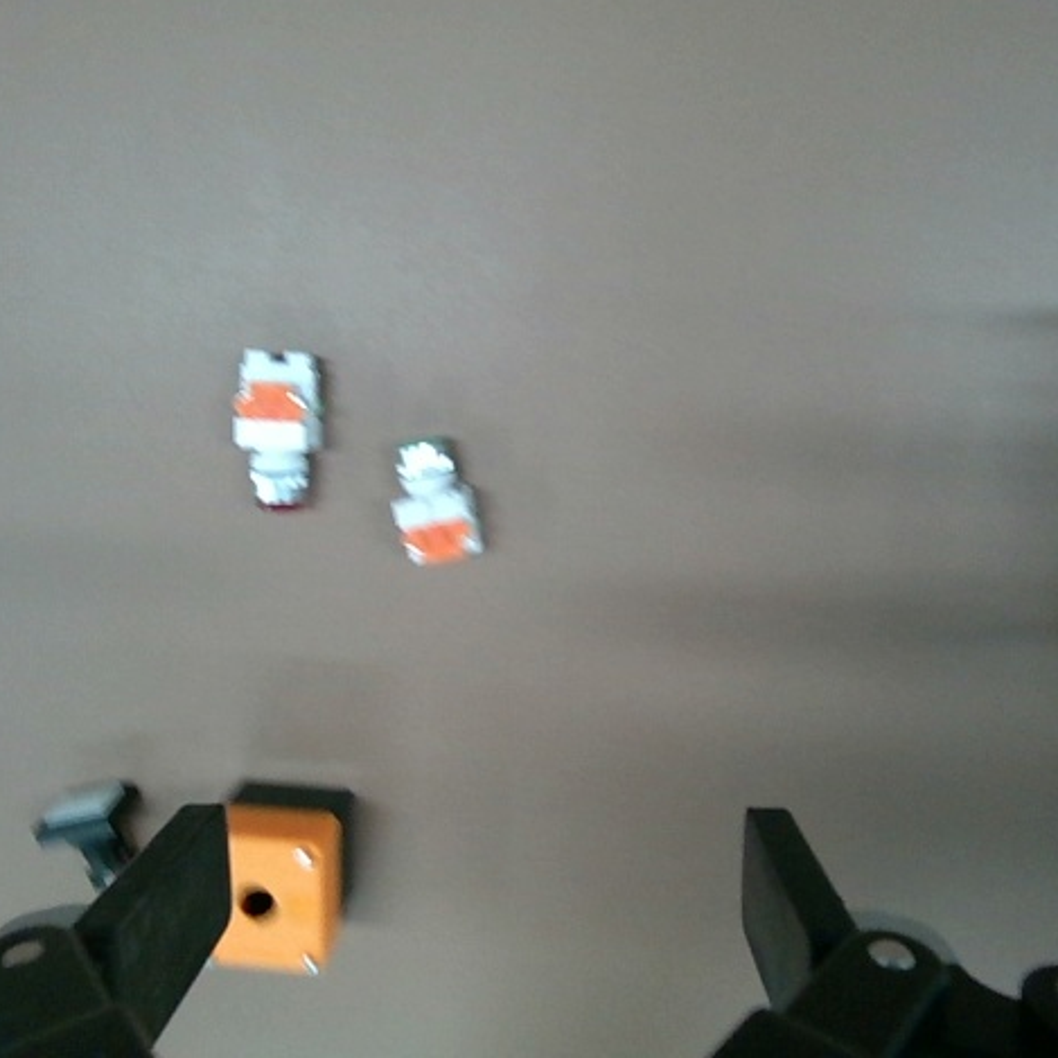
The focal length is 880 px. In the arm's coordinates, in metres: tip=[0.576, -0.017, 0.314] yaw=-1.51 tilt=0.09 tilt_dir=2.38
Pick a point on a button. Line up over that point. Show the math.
Button: at (258, 903)
Where the gripper would land: (563, 550)
Error right in the image ≈ -0.169 m
Error up in the image ≈ -0.188 m
Image right, in the arm's axes = (cos(yaw), sin(yaw)) = (cos(-1.51), sin(-1.51)) = (0.061, -0.998)
Image up, in the arm's axes = (-sin(yaw), cos(yaw)) = (0.998, 0.061)
Move = error right × image right + error up × image up = -0.169 × (0.061, -0.998) + (-0.188) × (0.998, 0.061) = (-0.198, 0.157) m
Target = tip + move = (0.576, -0.017) + (-0.198, 0.157) = (0.378, 0.140) m
Length of the move = √((-0.198)² + 0.157²) = 0.253 m
Lined up before the move (within 0.02 m)? 0.253 ≥ 0.02, so no
